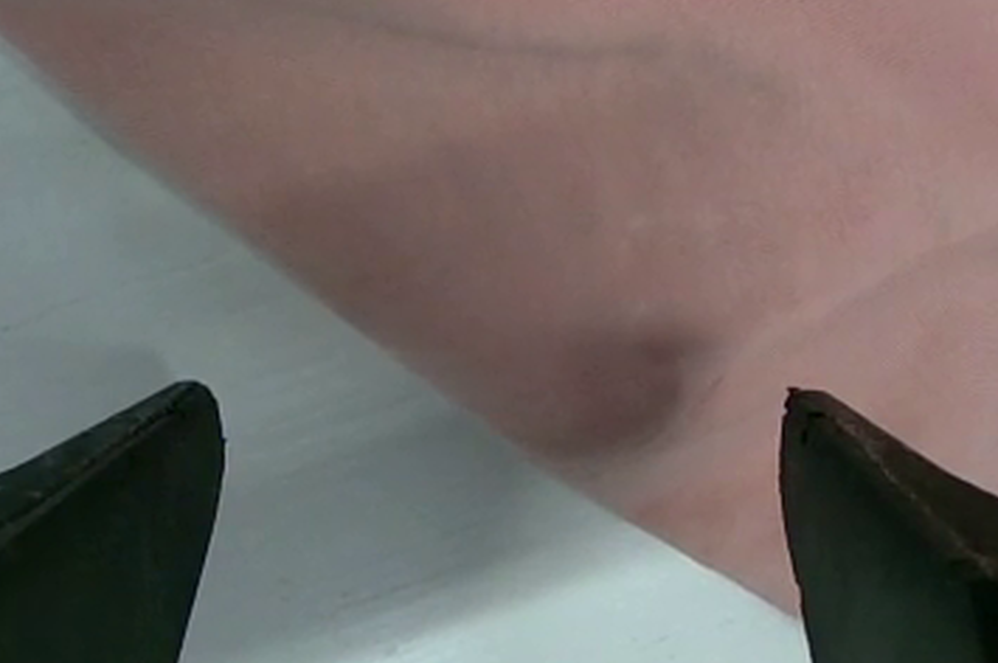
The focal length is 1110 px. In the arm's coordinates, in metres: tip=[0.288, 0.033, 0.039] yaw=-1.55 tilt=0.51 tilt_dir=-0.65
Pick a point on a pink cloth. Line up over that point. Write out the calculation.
Pink cloth: pixel (909, 9)
Spot straight below the gripper: (445, 319)
Gap right in the image ≈ 0.075 m
Gap up in the image ≈ 0.042 m
Image right, in the arm's axes = (cos(yaw), sin(yaw)) = (cos(-1.55), sin(-1.55)) = (0.021, -1.000)
Image up, in the arm's axes = (-sin(yaw), cos(yaw)) = (1.000, 0.021)
Move = gap right × image right + gap up × image up = 0.075 × (0.021, -1.000) + 0.042 × (1.000, 0.021) = (0.044, -0.074) m
New position = tip + move = (0.288, 0.033) + (0.044, -0.074) = (0.332, -0.041) m
Distance to move = √(0.044² + (-0.074)²) = 0.086 m
Lined up to begin with (within 0.02 m)? 0.086 ≥ 0.02, so no
